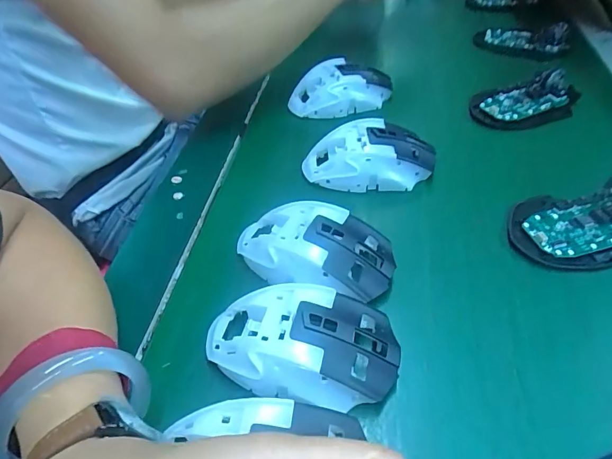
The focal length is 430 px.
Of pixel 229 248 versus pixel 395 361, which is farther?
pixel 229 248

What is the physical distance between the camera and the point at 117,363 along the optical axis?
0.656 ft

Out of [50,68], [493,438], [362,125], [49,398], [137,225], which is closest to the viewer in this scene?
[49,398]

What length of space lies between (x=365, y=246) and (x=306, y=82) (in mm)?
236

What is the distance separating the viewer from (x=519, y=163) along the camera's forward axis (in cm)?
39.3

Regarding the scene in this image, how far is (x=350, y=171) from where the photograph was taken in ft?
1.181

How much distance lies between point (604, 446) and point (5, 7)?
607mm

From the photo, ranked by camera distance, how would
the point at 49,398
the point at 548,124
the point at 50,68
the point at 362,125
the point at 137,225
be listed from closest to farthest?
1. the point at 49,398
2. the point at 362,125
3. the point at 548,124
4. the point at 50,68
5. the point at 137,225

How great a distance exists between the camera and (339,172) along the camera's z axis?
0.364 m

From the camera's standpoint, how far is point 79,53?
489mm

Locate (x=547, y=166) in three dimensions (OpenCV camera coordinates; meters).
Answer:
(0.224, -0.059, 0.395)

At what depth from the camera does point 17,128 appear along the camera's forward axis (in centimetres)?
51.2

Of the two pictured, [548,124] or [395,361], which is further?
[548,124]

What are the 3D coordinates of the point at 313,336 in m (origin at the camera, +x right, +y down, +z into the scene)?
(0.004, 0.060, 0.240)

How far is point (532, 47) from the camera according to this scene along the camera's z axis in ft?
1.748

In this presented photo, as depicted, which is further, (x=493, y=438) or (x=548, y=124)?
(x=548, y=124)

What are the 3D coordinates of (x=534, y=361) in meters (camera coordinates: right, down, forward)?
(0.142, 0.083, 0.265)

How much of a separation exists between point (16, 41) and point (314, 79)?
322 mm

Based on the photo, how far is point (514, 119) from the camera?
1.400ft

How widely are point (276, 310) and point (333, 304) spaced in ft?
0.114

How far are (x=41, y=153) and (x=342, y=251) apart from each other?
0.448 meters

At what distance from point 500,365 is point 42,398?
0.246 m

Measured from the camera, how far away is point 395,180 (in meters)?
0.364
